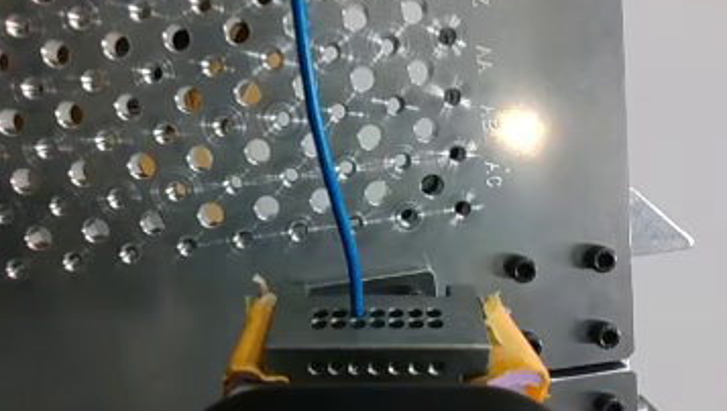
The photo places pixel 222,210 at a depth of 21.8 centimetres.
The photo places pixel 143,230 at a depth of 21.8 centimetres.
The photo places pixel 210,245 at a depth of 22.0 centimetres.
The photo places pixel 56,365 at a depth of 22.3 centimetres.
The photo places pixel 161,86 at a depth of 21.0 centimetres.
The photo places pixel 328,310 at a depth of 12.0 centimetres.
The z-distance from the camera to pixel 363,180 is 21.9 centimetres.
